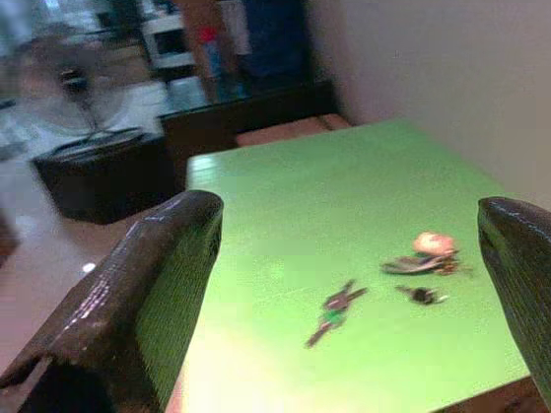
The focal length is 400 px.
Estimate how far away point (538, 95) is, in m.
0.47
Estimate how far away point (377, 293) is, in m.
0.42
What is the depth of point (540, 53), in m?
0.45
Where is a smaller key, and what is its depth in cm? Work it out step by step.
Pixel: (421, 295)
Opposite edges: (402, 292), (445, 300)
Span in pixels = √((445 − 402)² + (300 − 292)²) = 44 px
Real span ≈ 4.2 cm
Depth = focal length × real span / span in pixels = 400 × 4.2 / 44 = 38.2 cm
